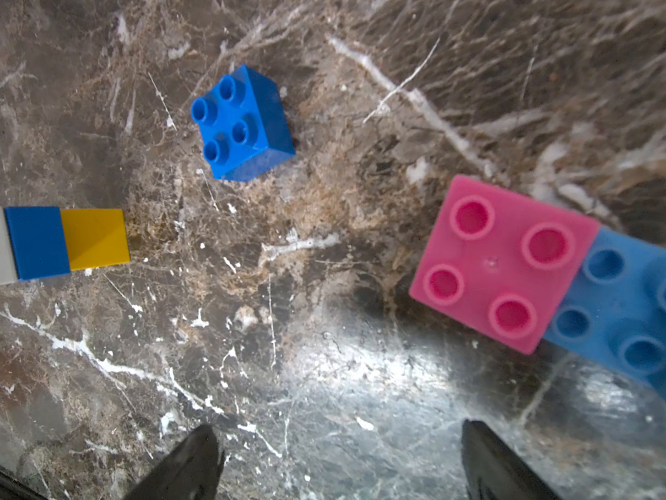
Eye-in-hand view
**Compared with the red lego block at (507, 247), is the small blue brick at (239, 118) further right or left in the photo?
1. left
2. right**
1

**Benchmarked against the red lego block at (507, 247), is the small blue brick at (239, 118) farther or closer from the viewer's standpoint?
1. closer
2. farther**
2

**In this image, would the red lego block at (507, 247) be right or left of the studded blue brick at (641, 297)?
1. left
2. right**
1

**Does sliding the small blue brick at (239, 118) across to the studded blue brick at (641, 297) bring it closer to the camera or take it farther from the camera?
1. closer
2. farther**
1

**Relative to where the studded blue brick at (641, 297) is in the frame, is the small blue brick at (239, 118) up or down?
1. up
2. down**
1

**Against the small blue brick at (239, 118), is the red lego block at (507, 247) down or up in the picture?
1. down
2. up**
1

